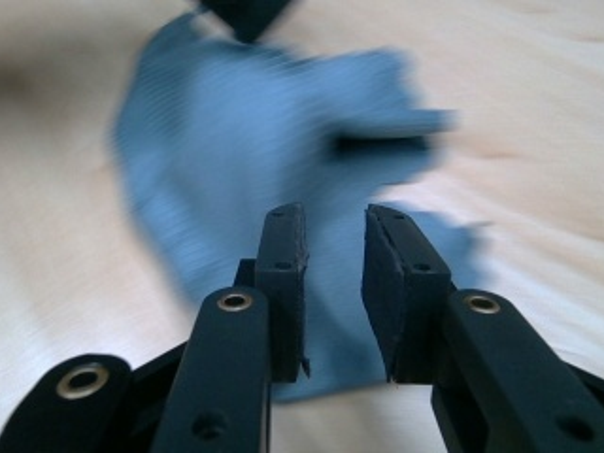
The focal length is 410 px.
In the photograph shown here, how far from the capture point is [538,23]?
0.21 metres

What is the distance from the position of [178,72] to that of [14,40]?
0.386ft

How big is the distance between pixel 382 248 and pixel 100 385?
55 millimetres

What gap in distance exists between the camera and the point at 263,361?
2.19 inches

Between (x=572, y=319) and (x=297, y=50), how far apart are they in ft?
0.54

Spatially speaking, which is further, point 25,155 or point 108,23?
point 108,23

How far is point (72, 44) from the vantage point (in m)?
0.21

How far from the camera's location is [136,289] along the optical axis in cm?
13.7

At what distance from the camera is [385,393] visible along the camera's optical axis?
11.7 cm

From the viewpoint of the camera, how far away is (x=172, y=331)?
5.04 inches

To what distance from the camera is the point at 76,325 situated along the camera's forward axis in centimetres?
13.1

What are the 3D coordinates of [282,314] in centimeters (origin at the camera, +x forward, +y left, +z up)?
(7.2, 0.3, -1.5)

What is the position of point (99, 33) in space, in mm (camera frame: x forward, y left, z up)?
(217, 108, 103)

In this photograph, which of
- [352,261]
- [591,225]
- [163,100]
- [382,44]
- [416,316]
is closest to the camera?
[416,316]

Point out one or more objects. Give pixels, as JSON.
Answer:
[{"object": "cloth", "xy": [251, 121]}]

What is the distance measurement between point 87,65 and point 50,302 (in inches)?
5.01

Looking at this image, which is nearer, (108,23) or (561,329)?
(561,329)

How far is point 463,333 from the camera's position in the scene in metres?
0.06
